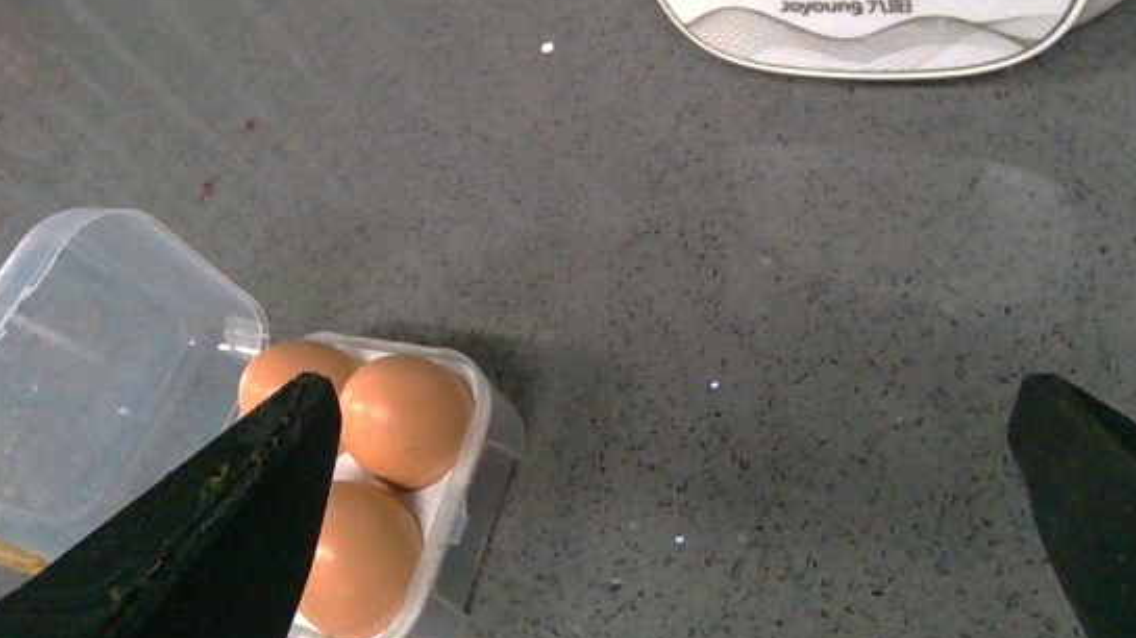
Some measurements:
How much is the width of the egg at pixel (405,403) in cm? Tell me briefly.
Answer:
4.2 cm or so.
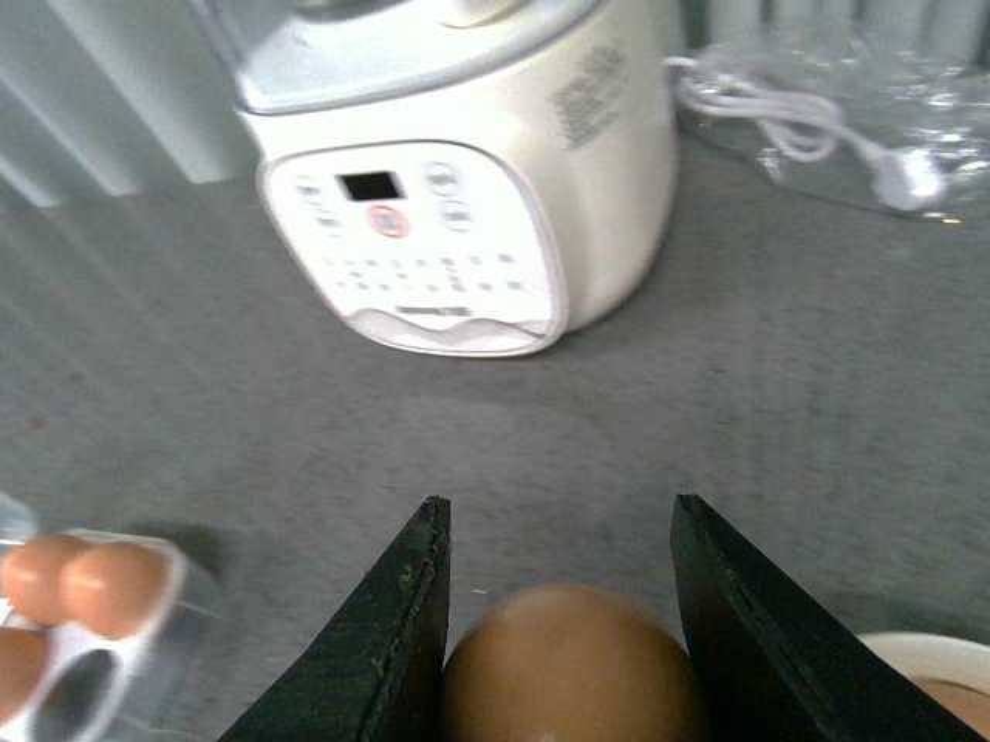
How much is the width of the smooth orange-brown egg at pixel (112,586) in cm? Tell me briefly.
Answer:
4.4 cm or so.
